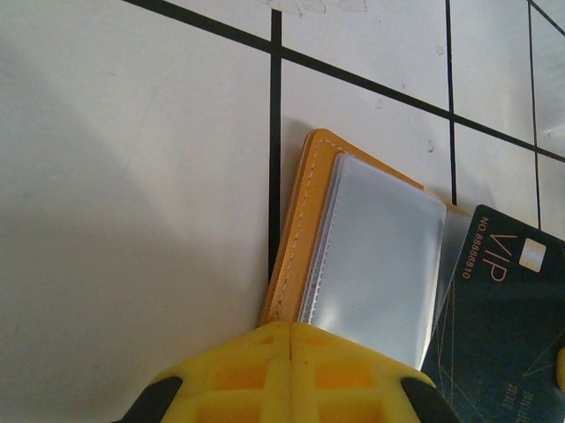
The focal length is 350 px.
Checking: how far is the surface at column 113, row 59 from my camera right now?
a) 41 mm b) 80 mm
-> b)
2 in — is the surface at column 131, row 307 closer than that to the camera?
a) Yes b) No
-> b)
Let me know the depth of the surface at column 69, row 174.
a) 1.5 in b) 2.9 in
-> b)
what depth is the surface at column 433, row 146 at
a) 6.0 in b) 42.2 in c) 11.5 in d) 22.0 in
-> a)
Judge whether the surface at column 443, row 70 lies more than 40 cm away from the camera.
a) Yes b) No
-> b)
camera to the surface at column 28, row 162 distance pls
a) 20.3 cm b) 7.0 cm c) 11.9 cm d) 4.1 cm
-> b)
